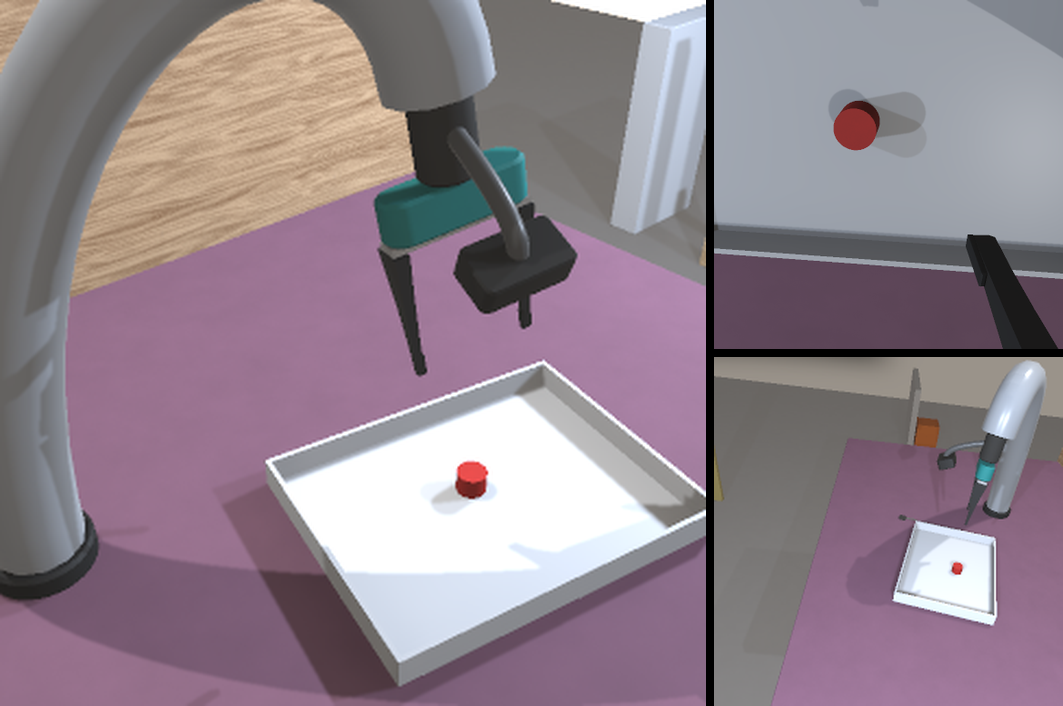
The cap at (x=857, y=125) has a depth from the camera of 26.2 centimeters.
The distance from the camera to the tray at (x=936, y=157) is 28.7 centimeters.
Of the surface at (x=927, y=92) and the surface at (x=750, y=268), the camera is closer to the surface at (x=927, y=92).
